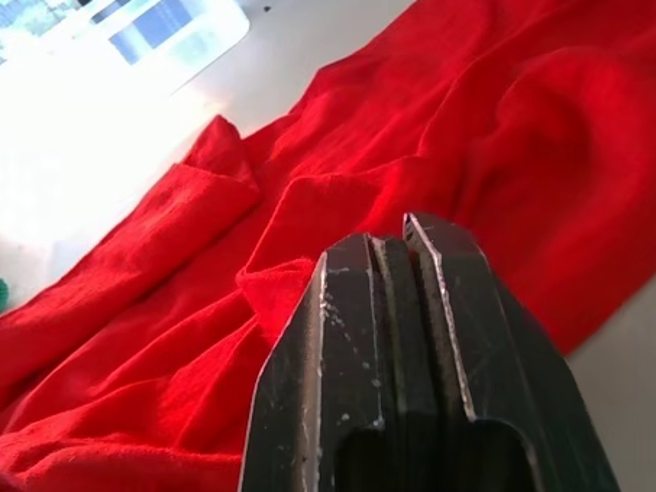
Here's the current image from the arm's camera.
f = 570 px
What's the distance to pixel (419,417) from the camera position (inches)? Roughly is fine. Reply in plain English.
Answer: The image puts pixel (419,417) at a depth of 2 inches.
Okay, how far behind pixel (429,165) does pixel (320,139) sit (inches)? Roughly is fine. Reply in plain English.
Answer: Depth-wise, pixel (320,139) exceeds pixel (429,165) by 3 inches.
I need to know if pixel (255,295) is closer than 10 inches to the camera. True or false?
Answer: True
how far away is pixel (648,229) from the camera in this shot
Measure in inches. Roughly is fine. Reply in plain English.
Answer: The camera sees pixel (648,229) at a depth of 5 inches.
